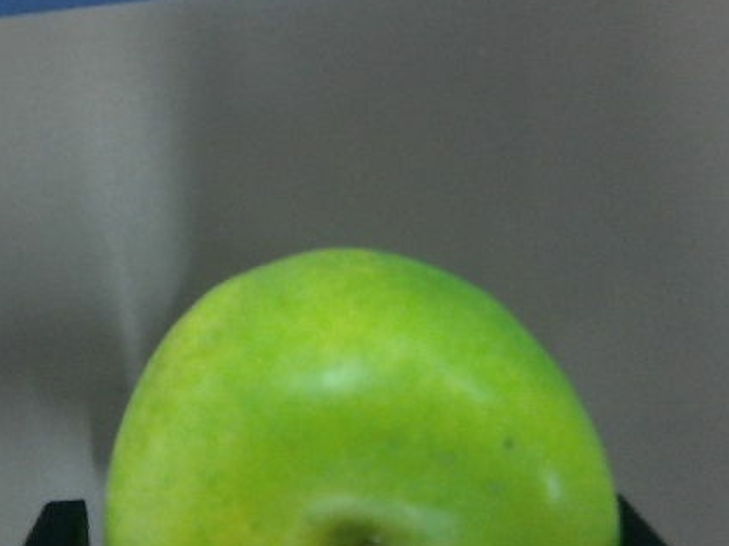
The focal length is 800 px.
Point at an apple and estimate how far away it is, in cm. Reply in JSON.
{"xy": [360, 460], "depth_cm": 12.1}
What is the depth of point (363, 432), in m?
0.122
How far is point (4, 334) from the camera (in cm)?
16.8
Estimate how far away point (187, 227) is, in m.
0.165
